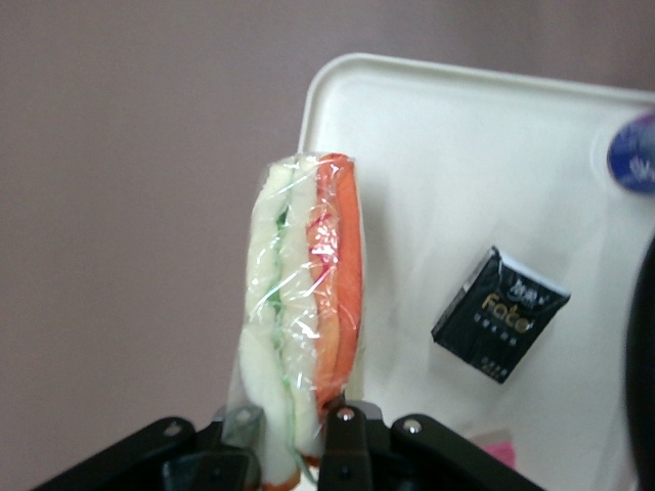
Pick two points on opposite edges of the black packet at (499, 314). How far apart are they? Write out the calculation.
True size ≈ 6.8 cm
Edge pixels: (465, 361), (530, 272)
Size in pixels = √((530 - 465)² + (361 - 272)²) = 110 px
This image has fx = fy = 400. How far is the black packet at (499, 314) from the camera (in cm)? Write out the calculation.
Distance = focal length · true size / size in pixels = 400 · 6.8 / 110 = 24.7 cm
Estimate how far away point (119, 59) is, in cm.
30.3
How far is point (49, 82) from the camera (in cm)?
31.5
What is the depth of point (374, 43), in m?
0.27
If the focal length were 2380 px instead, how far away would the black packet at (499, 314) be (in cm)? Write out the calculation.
Distance = focal length · true size / size in pixels = 2380 · 6.8 / 110 = 147.1 cm
